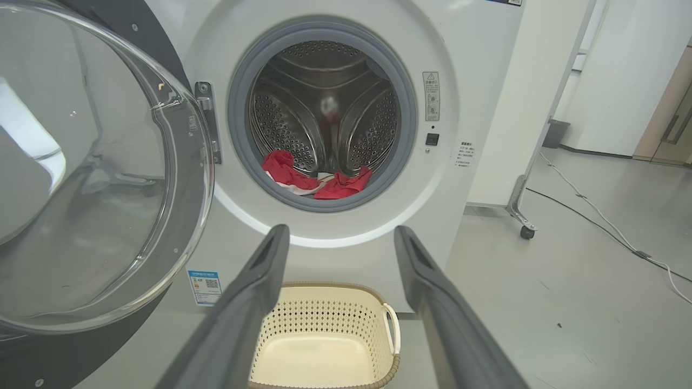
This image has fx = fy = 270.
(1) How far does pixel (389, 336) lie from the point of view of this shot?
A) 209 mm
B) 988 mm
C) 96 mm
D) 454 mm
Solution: D) 454 mm
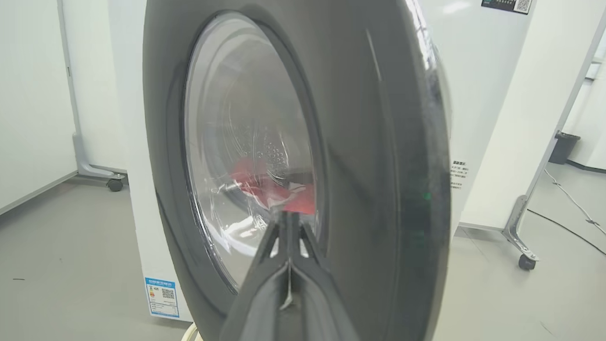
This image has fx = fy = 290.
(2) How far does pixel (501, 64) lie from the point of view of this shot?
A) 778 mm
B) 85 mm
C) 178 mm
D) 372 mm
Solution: D) 372 mm
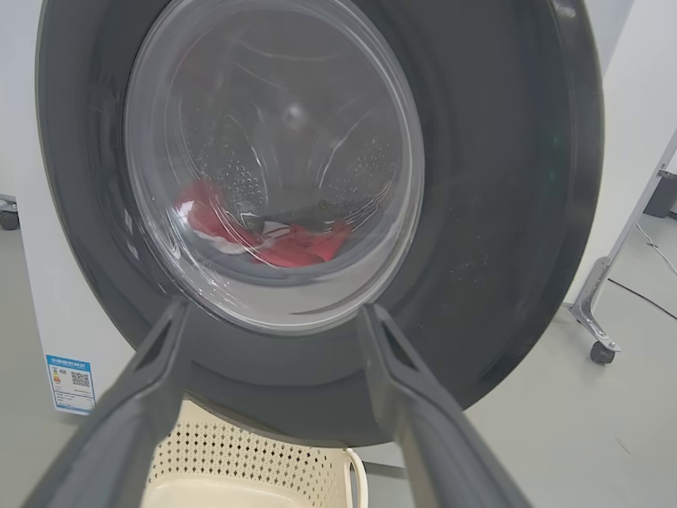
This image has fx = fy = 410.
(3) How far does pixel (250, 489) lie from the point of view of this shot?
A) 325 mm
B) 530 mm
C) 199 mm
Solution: B) 530 mm
